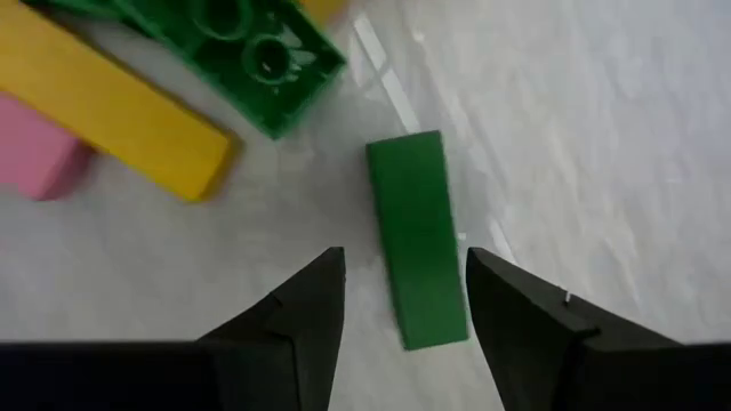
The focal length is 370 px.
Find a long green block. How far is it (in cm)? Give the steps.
Location: (407, 163)
Endpoints: (402, 137), (437, 344)
Apparent size = √((437 - 402)² + (344 - 137)²) = 210 px
Physical size ≈ 7.3 cm
Distance = focal length × physical size / apparent size = 370 × 7.3 / 210 = 12.9 cm
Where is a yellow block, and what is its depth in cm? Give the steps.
Location: (57, 74)
Endpoints: (80, 137), (123, 69)
Apparent size = √((123 - 80)² + (137 - 69)²) = 80 px
Physical size ≈ 2.4 cm
Distance = focal length × physical size / apparent size = 370 × 2.4 / 80 = 11.1 cm
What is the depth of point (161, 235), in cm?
13.1
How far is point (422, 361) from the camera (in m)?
0.145
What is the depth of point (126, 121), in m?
0.110
